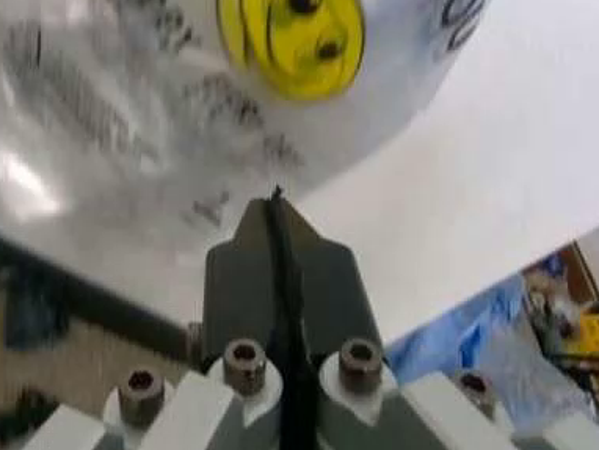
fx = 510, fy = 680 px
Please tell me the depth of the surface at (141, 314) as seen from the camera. 573 mm.
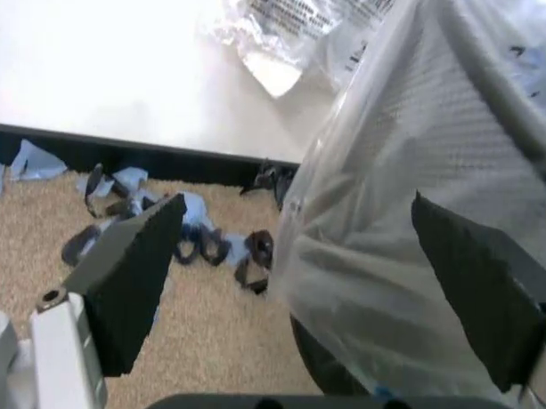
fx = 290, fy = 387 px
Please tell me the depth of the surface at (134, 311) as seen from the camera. 86 mm.
